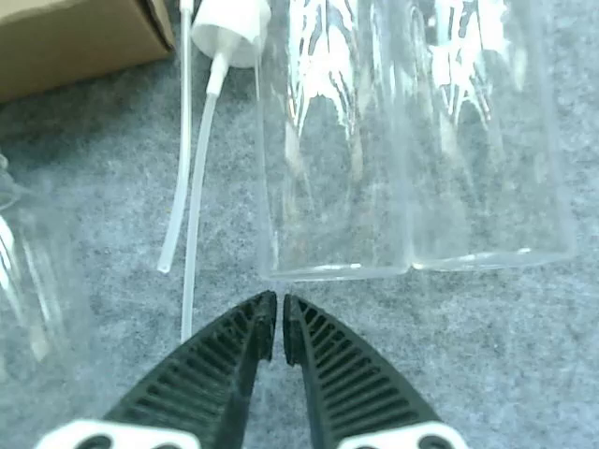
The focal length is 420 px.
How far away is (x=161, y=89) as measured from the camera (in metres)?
0.149

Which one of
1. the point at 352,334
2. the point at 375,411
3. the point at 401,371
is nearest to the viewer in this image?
the point at 375,411

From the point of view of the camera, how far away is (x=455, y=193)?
141 mm

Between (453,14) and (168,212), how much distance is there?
12.2 cm

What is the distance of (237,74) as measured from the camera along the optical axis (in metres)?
0.149

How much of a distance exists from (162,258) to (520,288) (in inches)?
4.60

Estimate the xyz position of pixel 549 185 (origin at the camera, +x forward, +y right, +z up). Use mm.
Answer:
(141, 80, 13)

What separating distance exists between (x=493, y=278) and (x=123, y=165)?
12.9 cm

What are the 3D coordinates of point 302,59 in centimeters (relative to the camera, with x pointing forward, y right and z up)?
(14.9, -0.3, 5.8)

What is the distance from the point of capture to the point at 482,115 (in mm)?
145

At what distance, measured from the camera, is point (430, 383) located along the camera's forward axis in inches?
5.22

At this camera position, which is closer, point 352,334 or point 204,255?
point 352,334

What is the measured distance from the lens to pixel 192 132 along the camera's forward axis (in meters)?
0.146

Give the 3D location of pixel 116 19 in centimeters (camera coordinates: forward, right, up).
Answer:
(12.3, -5.6, 6.0)

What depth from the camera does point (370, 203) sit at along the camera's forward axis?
14.1 cm

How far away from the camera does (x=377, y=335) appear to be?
13.5 cm

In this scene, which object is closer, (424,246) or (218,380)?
(218,380)

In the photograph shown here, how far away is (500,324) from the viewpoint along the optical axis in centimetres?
13.5

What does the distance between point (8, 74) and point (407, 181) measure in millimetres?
132

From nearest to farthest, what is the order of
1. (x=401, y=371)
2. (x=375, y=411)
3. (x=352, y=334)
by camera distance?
(x=375, y=411)
(x=352, y=334)
(x=401, y=371)

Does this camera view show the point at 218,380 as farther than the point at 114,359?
No

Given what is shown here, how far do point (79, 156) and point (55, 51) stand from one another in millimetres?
34

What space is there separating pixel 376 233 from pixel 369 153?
0.027 meters
